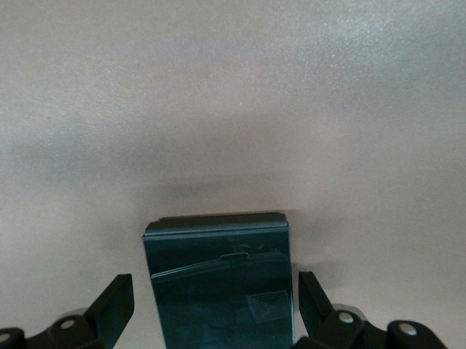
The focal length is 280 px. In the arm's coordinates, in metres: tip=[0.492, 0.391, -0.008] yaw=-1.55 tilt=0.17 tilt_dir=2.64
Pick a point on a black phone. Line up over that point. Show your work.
Black phone: at (219, 284)
Going straight down, the gripper lands at: (216, 278)
Gap right in the image: about 0.005 m
Gap up in the image: about 0.016 m, ignoring height (the point only appears below the landing spot because of the viewpoint)
Image right, in the arm's axes = (cos(yaw), sin(yaw)) = (cos(-1.55), sin(-1.55)) = (0.021, -1.000)
Image up, in the arm's axes = (-sin(yaw), cos(yaw)) = (1.000, 0.021)
Move = gap right * image right + gap up * image up = 0.005 * (0.021, -1.000) + 0.016 * (1.000, 0.021) = (0.016, -0.005) m
Goal = tip + move = (0.492, 0.391) + (0.016, -0.005) = (0.508, 0.386) m
Length of the move = sqrt(0.016^2 + (-0.005)^2) = 0.017 m
Lined up to begin with (within 0.02 m)? 0.017 < 0.02, so yes
